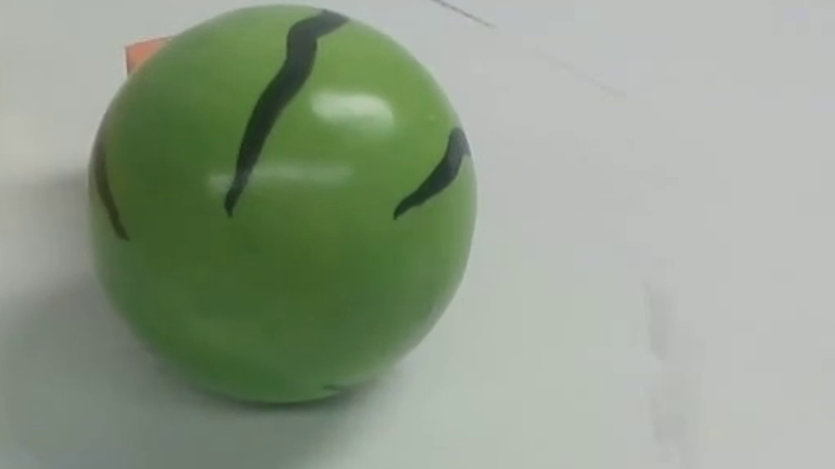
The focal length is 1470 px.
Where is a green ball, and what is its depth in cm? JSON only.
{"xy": [279, 173], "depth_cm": 25.5}
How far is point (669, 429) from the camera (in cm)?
29.6
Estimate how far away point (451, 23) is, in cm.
40.9
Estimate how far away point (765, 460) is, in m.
0.29
